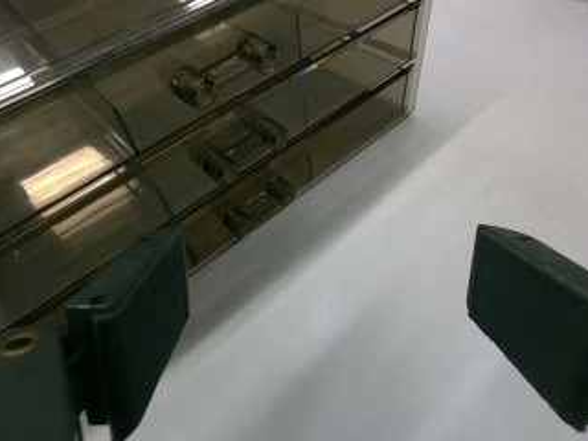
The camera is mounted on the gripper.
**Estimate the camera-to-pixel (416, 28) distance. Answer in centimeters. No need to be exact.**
20 centimeters.

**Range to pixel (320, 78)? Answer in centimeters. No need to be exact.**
17 centimeters.

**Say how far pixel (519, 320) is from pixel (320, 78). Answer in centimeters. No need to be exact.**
12 centimeters.

